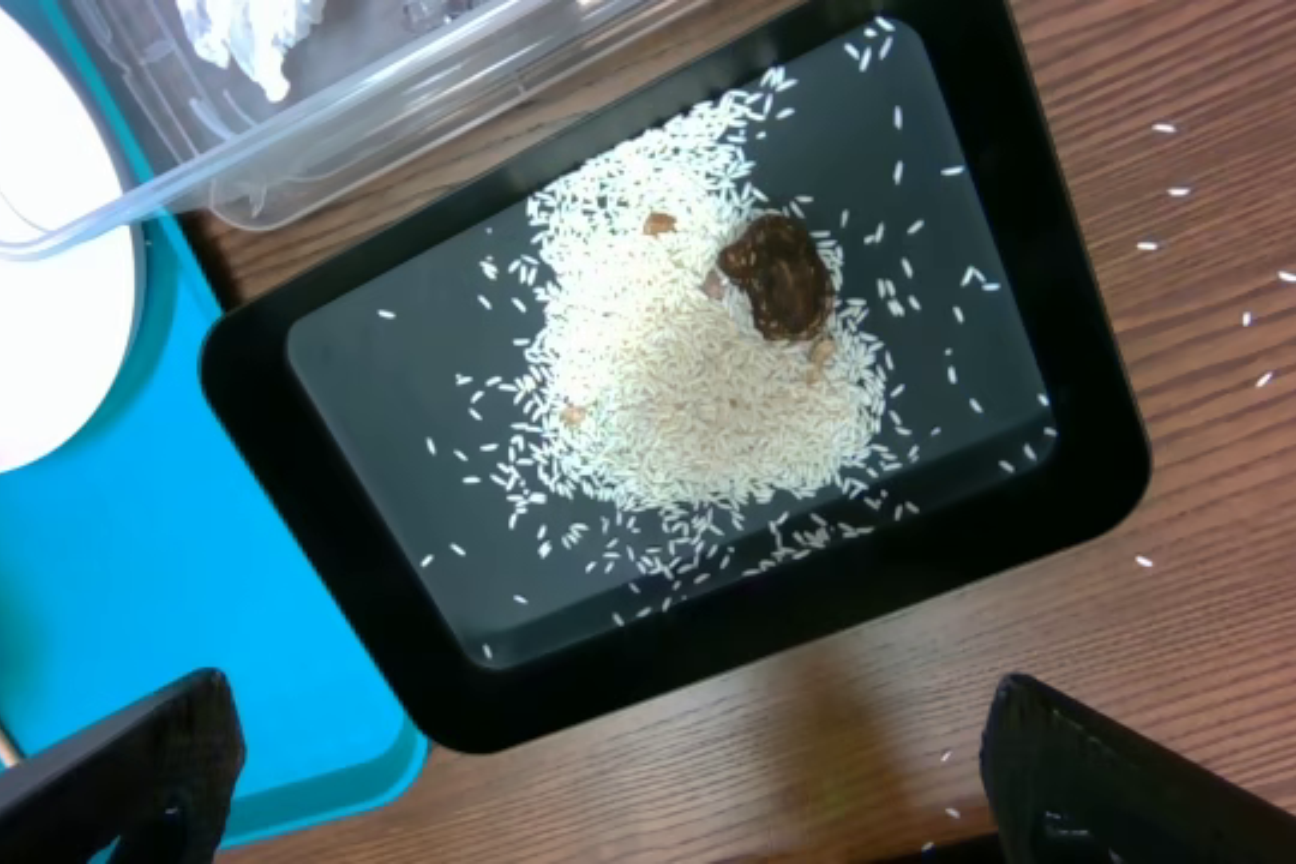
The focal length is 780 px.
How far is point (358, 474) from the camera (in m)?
0.308
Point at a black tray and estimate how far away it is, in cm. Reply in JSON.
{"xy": [366, 553], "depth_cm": 30.6}
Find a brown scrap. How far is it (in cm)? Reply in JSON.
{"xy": [774, 274], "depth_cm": 25.4}
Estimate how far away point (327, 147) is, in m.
0.264
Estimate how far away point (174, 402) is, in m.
0.305
